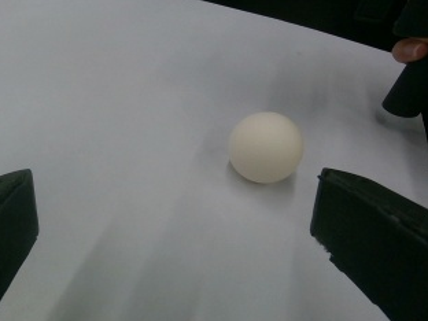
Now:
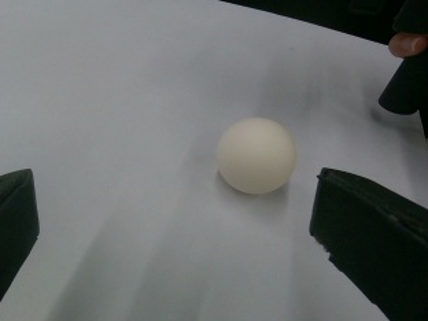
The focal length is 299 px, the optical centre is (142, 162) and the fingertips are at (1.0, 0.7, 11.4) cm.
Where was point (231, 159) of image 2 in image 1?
[242, 150]
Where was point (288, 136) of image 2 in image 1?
[297, 129]
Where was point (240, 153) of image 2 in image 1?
[250, 143]
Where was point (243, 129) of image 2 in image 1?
[253, 123]
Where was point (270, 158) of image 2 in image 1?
[279, 148]
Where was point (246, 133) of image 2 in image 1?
[256, 127]
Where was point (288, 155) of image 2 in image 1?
[297, 147]
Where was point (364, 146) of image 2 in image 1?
[367, 145]
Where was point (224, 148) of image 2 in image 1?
[235, 140]
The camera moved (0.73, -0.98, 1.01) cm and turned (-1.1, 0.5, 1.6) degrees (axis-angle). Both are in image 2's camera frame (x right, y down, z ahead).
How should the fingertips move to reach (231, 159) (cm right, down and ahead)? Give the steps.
In image 1: (242, 150)
Lens distortion: small, but the parallax is too slight for a reliable depth
Depth ≈ 14.9 cm
Right of the camera = (x − centre x) × depth ÷ focal length = (231 − 142) × 14.9 ÷ 299 = 4.4 cm
Down from the camera = (y − centre y) × depth ÷ focal length = (159 − 162) × 14.9 ÷ 299 = -0.1 cm
Offset = (right, down, depth) − fingertips = (4.4, -0.1, 14.9) − (1.0, 0.7, 11.4) = (3.4, -0.8, 3.5) cm
Between the fingers? no
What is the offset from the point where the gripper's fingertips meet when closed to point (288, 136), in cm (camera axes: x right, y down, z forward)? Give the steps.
In image 1: (297, 129)
Lens distortion: small
Without the rotation = (297, 129) rotated by (1.1, -0.5, -1.6) degrees = (293, 119)
Disparity in y = 119 − 136 = -17 px
Pixels from centre = 119 − 162 = -43 px
Depth = (focal length × move down − pixels from centre × move ahead) ÷ disparity = (299 × (-0.98) − (-43) × 1.01) ÷ (-17) = (-293.02 − (-43.43)) ÷ (-17) = -249.59 ÷ (-17) = 14.7 cm
Right of the camera = (x − centre x) × depth ÷ focal length = (288 − 142) × 14.7 ÷ 299 = 7.2 cm
Down from the camera = (y − centre y) × depth ÷ focal length = (136 − 162) × 14.7 ÷ 299 = -1.3 cm
Offset = (right, down, depth) − fingertips = (7.2, -1.3, 14.7) − (1.0, 0.7, 11.4) = (6.2, -2.0, 3.3) cm
Between the fingers? no
